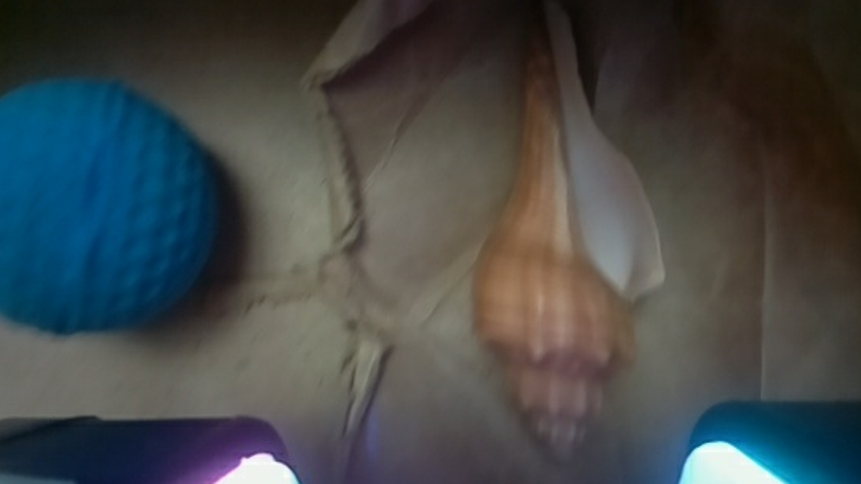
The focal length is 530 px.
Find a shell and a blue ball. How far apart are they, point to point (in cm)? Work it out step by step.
Shell: at (551, 311), depth ≈ 8.7 cm
Blue ball: at (95, 203), depth ≈ 7.0 cm
Offset in the image plane ≈ 6.7 cm
Depth offset = 8.7 - 7.0 = 1.7 cm
Straight-line distance = √(offset in the image plane² + depth offset²) = √(6.7² + 1.7²) = 6.9 cm
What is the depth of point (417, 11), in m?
0.093
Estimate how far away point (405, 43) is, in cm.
10.0
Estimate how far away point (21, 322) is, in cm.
7.2
